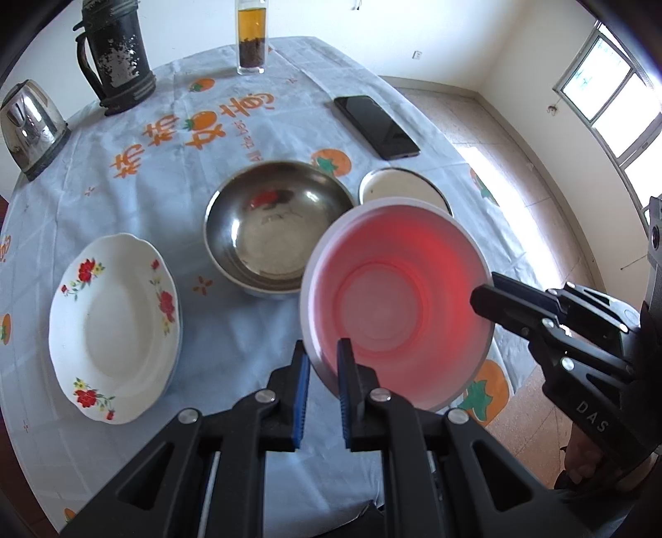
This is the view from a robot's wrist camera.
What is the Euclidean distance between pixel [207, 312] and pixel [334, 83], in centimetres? Straight line: 45.8 centimetres.
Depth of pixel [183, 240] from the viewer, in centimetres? I'd estimate 23.7 centimetres.
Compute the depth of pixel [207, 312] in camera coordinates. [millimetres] 218 millimetres.
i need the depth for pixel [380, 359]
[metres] Estimated at 0.161 metres.
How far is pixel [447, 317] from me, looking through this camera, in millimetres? Somewhere near 154 millimetres.
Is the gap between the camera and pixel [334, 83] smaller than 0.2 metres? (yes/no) no
